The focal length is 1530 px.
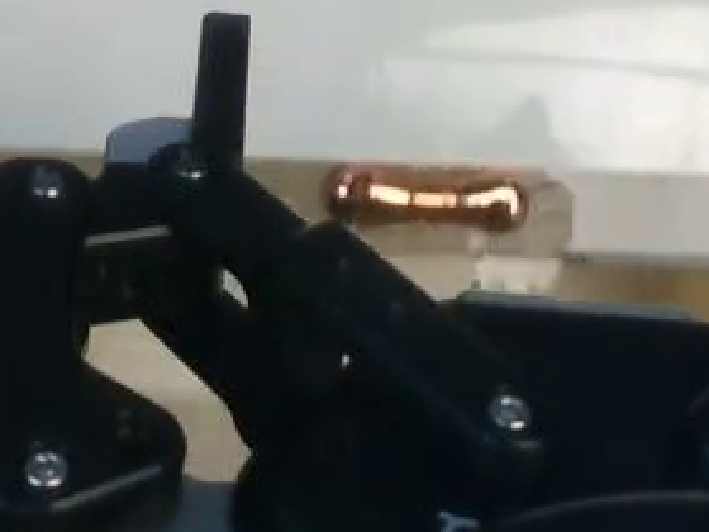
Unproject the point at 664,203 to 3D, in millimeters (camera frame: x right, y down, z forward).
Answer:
(68, -14, 345)

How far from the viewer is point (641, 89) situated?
1.138ft

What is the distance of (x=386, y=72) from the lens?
340 millimetres

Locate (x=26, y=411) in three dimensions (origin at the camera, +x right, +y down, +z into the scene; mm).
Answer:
(-33, 15, 154)

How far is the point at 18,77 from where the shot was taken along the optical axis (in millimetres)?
329

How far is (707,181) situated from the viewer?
347mm

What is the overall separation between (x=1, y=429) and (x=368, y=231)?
0.182 m

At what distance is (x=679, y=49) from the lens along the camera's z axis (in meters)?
0.349

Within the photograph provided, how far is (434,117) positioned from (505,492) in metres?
0.213

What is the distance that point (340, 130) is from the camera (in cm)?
33.9

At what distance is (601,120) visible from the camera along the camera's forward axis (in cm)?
34.5

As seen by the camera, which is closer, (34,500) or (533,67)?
(34,500)

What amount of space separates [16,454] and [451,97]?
207mm

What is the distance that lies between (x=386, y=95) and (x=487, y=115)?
0.075ft

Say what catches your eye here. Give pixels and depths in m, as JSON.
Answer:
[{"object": "small copper handle", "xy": [426, 198], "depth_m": 0.327}]

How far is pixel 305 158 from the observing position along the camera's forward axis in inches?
13.24
